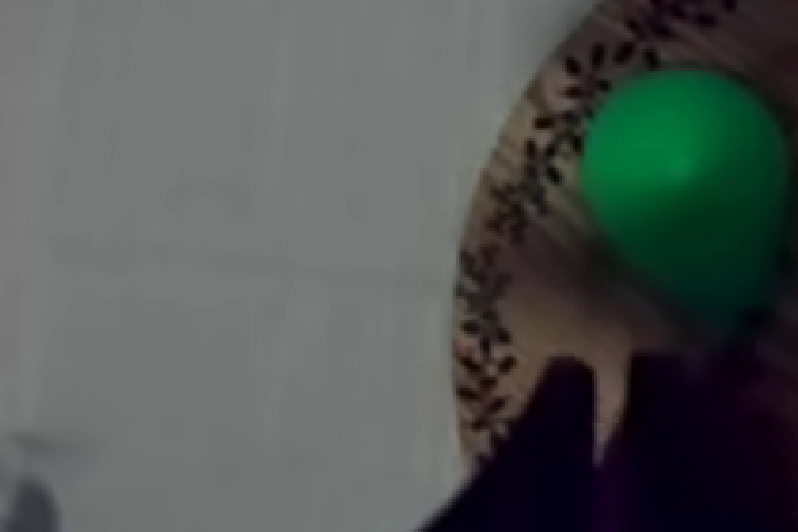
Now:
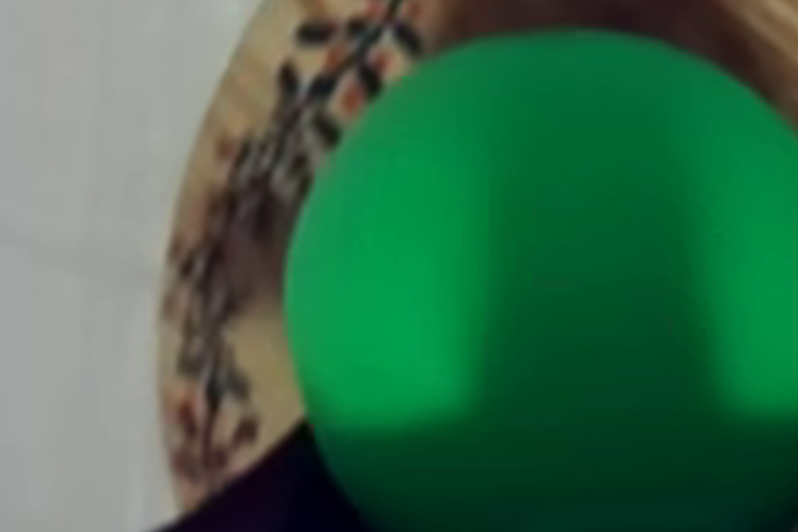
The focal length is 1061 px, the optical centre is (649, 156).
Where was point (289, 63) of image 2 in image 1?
[530, 140]
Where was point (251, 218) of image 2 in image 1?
[510, 232]
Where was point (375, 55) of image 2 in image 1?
[579, 130]
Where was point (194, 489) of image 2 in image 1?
[472, 410]
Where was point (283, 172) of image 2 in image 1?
[528, 202]
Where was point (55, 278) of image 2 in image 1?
[376, 294]
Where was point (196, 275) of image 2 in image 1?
[476, 270]
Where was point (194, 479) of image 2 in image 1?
[476, 399]
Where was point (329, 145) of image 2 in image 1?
[556, 181]
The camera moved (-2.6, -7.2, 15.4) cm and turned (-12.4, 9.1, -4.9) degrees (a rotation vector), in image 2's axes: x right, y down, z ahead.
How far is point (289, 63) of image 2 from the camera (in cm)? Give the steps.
Same point in image 1: (530, 140)
Lens distortion: too large to triangulate
Depth ≈ 19.5 cm
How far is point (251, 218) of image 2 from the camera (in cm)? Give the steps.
Same point in image 1: (510, 232)
Lens distortion: too large to triangulate
Depth ≈ 20.1 cm
